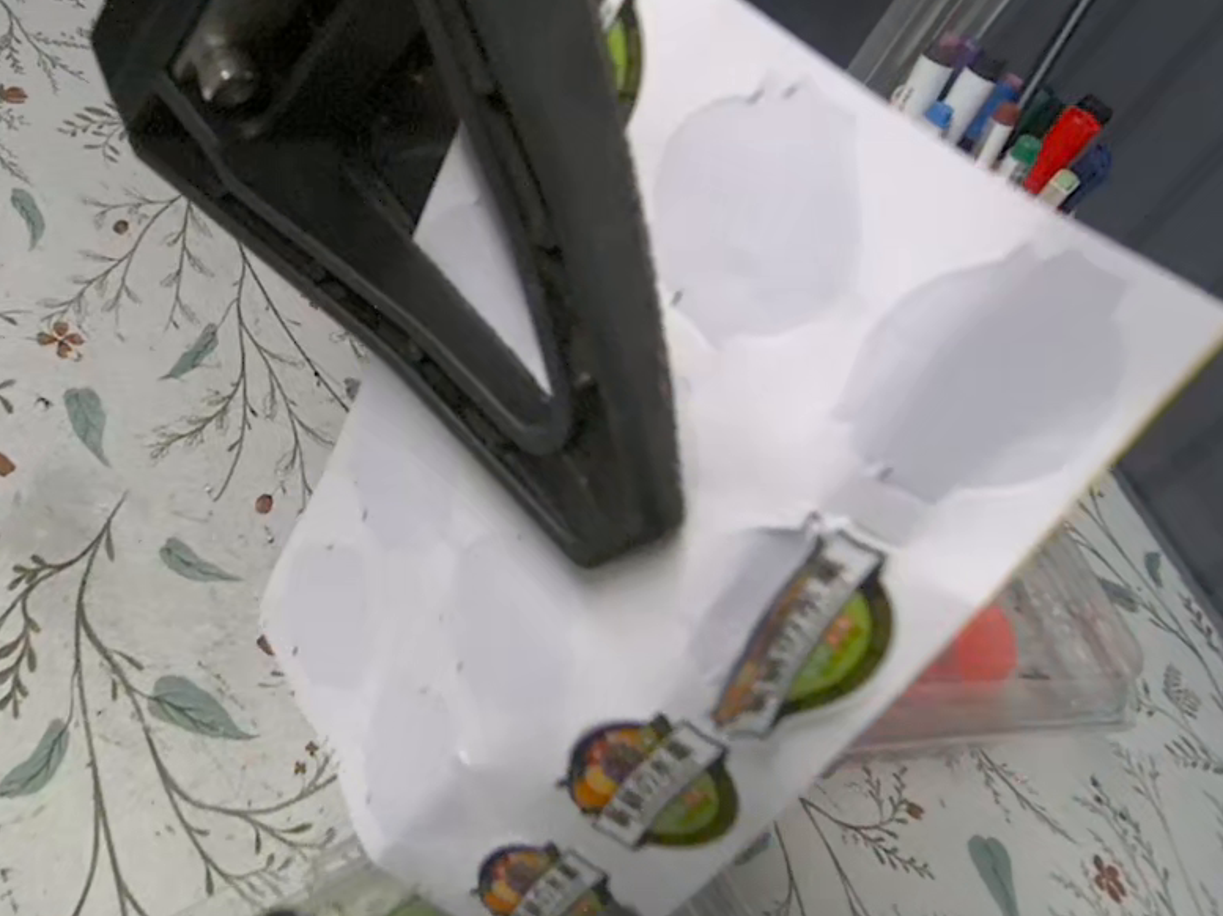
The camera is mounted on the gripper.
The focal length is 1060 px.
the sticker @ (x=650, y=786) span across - 12 millimetres
